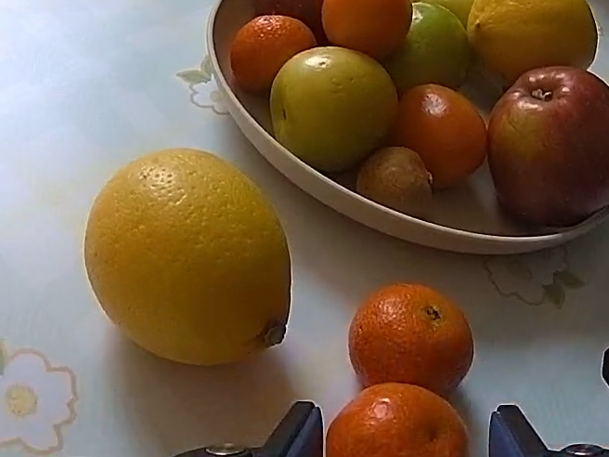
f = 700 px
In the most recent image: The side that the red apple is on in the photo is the right.
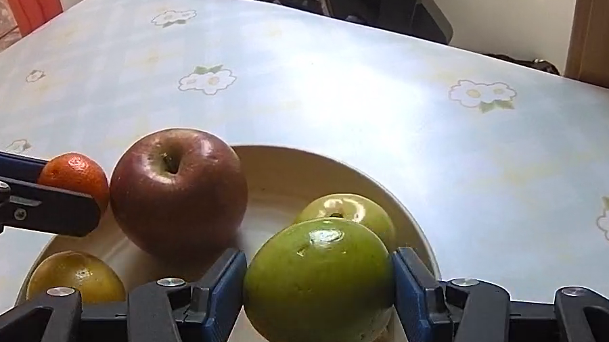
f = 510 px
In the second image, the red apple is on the left.
